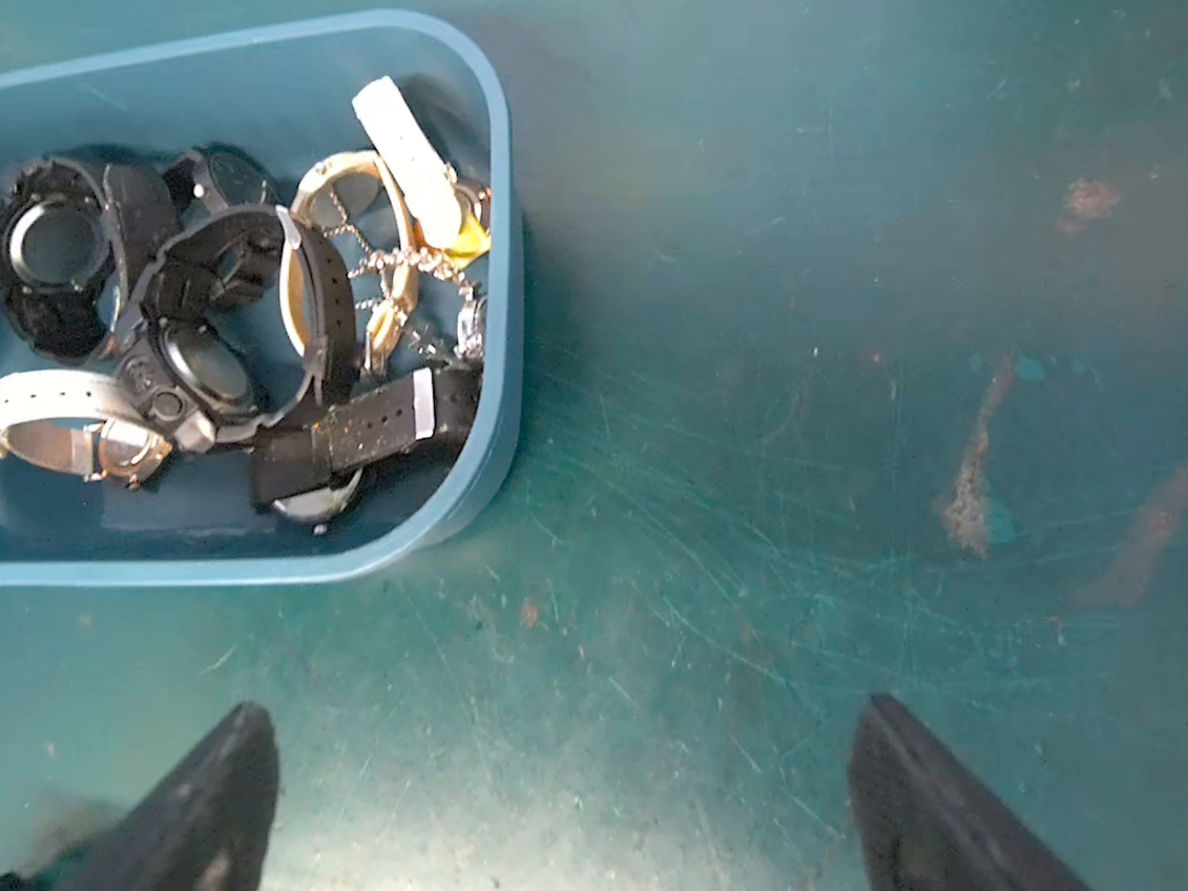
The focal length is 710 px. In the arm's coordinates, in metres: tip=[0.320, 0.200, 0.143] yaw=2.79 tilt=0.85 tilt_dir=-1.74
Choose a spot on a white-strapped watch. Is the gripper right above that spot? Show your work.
White-strapped watch: pixel (60, 417)
Where the gripper would land: (631, 706)
Error right in the picture ≈ -0.171 m
Error up in the picture ≈ 0.078 m
Picture right, in the arm's axes = (cos(yaw), sin(yaw)) = (cos(2.79), sin(2.79)) = (-0.939, 0.344)
Picture up, in the arm's axes = (-sin(yaw), cos(yaw)) = (-0.344, -0.939)
Move = error right × picture right + error up × picture up = -0.171 × (-0.939, 0.344) + 0.078 × (-0.344, -0.939) = (0.134, -0.132) m
Target = tip + move = (0.320, 0.200) + (0.134, -0.132) = (0.454, 0.068) m
Distance to move = √(0.134² + (-0.132)²) = 0.188 m
Lined up (within 0.02 m)? 0.188 ≥ 0.02, so no
